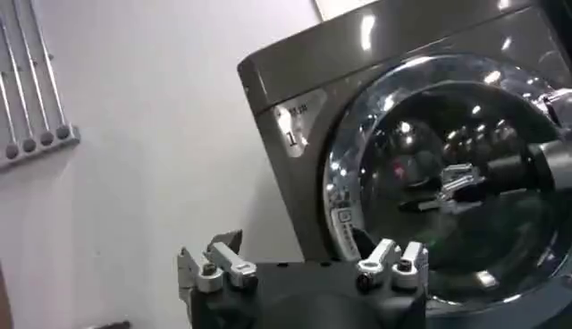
| the spot at <262, 36> z-depth | 152 cm |
| closer one (the spot at <341, 92>, the spot at <124, 292>) | the spot at <341, 92> |
| the spot at <166, 127> to the spot at <262, 36> dist | 68 cm |
| the spot at <46, 256> depth from viewpoint | 149 cm |
| viewer distance to the spot at <105, 17> | 158 cm |
